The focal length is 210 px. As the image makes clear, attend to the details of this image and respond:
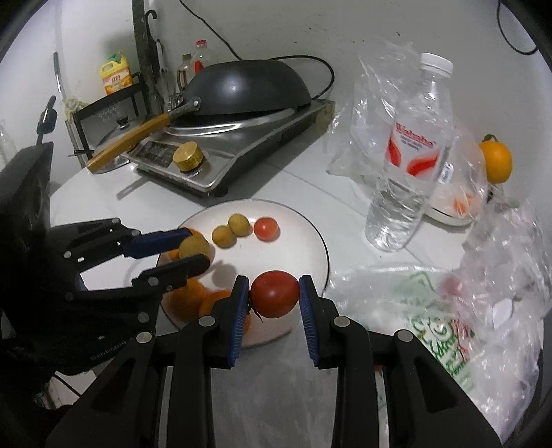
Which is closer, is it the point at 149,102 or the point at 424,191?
the point at 424,191

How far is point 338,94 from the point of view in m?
0.459

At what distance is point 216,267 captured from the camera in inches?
8.81

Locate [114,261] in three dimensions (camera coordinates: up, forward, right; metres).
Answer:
(-0.052, 0.237, -0.226)

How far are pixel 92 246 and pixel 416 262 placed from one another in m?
0.334

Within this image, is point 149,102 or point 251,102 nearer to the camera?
point 251,102

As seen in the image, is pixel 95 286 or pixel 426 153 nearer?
pixel 426 153

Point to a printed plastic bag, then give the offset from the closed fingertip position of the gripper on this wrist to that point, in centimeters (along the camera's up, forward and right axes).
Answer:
[431,324], offset (-7.0, 3.2, 16.9)

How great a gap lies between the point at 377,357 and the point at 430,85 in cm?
20.4

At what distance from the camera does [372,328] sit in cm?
17.0

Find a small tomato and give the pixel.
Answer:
(452, 284)

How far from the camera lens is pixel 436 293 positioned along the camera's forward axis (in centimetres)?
16.4

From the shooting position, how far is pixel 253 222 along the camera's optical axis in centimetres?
25.7

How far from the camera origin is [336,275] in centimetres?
21.8

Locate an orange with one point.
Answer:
(497,162)

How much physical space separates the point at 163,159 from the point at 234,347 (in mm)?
306

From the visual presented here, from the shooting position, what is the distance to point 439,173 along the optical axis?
150 mm

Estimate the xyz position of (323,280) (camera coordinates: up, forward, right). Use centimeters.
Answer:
(-4.9, 18.0, 4.5)

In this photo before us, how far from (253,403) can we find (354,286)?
13.0 centimetres

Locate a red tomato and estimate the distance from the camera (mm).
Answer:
(274,298), 107 mm

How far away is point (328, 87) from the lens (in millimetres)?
452
